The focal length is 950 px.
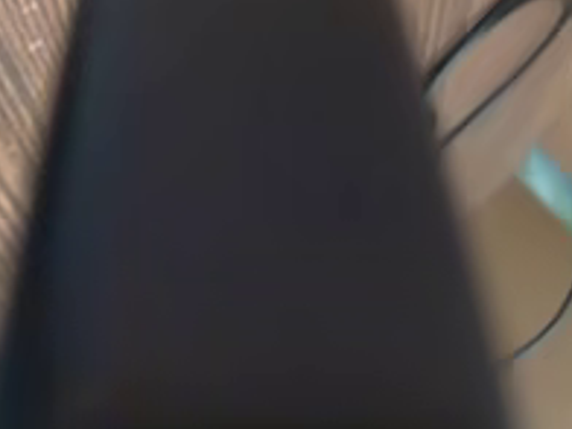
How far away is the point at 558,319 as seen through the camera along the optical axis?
105.4 cm

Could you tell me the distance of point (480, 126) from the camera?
0.637 metres

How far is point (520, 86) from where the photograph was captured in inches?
25.04

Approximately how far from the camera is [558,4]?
20.61 inches

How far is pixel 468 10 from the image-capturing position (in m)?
0.402
